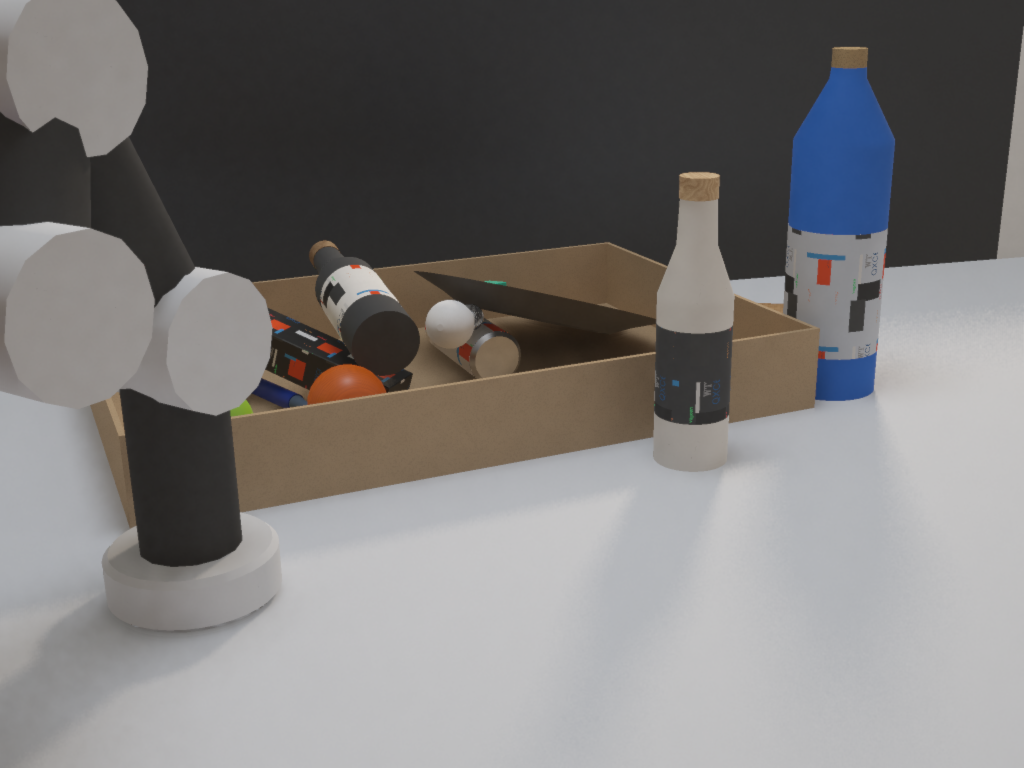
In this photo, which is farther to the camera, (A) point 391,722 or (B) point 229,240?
(B) point 229,240

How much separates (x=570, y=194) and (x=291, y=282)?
0.52 meters

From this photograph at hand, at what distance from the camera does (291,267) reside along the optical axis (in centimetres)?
160.5

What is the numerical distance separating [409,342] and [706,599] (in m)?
0.38

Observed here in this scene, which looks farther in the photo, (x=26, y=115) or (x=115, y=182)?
(x=115, y=182)

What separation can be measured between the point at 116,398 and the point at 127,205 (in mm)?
531

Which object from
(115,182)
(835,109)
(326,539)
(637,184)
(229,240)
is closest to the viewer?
(115,182)

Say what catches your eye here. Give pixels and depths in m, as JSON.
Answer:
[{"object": "plate", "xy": [537, 305], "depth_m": 1.137}]

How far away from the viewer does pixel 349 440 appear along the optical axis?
3.054ft

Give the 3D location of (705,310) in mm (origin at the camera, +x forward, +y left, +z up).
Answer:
(929, -147, 56)

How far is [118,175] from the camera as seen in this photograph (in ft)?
2.13

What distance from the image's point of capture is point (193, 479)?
2.429ft

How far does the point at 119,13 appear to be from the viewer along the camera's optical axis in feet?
2.03

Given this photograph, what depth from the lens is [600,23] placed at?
5.262 ft

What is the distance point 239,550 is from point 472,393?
10.00 inches

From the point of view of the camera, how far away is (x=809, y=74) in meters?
1.70

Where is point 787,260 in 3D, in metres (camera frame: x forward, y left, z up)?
(1.124, -0.254, 0.114)

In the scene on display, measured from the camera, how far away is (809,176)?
107.3 cm
